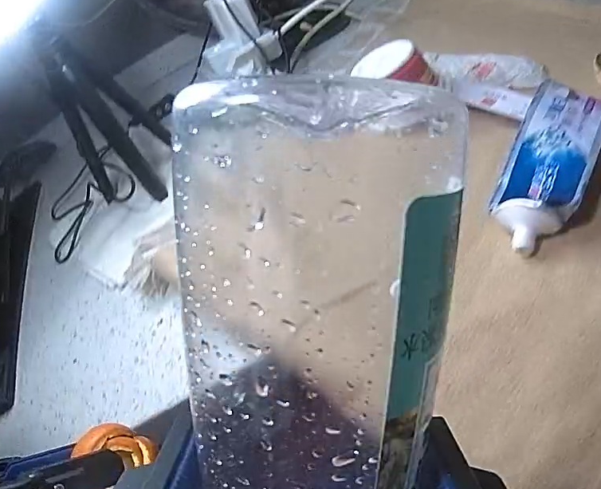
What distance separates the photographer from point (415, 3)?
523 millimetres

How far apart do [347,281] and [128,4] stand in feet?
2.420

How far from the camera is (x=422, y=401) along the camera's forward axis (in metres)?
0.079

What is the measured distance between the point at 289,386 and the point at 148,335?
29.1 cm

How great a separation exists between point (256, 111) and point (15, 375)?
0.424 meters

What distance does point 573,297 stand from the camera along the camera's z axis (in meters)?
0.219

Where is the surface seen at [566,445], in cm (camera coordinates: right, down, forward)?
(10.8, 7.8, 16.6)

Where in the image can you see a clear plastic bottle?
(319,317)

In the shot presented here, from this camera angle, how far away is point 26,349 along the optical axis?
0.402 meters

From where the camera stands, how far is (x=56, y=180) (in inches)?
25.12

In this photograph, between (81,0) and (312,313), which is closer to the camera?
(312,313)

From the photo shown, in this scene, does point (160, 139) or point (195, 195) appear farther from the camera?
point (160, 139)

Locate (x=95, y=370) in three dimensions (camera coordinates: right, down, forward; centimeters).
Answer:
(-15.6, 9.2, 34.3)

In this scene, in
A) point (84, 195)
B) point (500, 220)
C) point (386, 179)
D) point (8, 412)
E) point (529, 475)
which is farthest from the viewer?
point (84, 195)

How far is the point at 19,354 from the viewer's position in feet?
1.316

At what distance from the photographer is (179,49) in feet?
2.341

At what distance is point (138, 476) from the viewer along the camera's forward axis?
85 mm

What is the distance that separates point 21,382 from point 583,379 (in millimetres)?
419
